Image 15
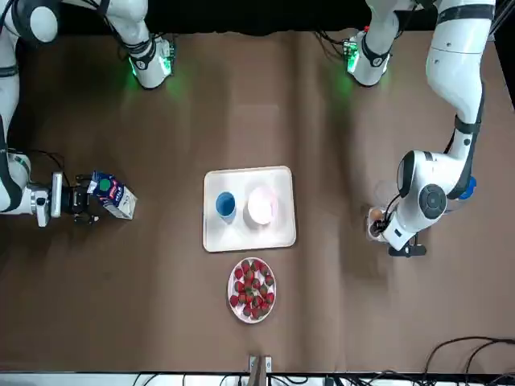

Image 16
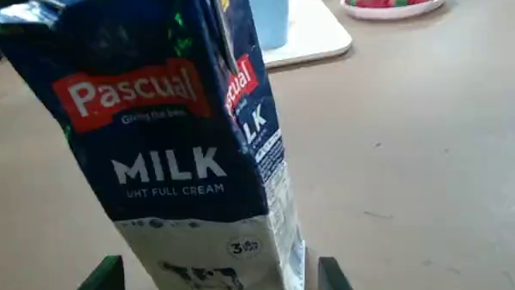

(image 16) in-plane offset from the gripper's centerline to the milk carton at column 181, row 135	1.2 cm to the left and 6.2 cm up
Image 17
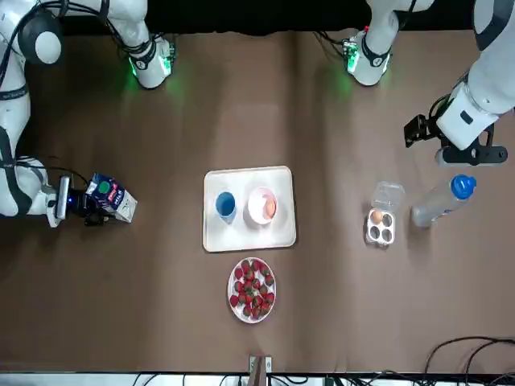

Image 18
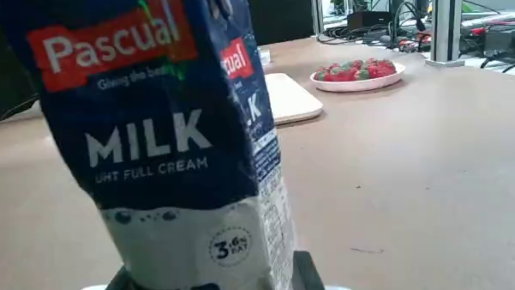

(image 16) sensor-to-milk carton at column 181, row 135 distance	11.4 cm
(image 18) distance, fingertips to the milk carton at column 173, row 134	9.4 cm
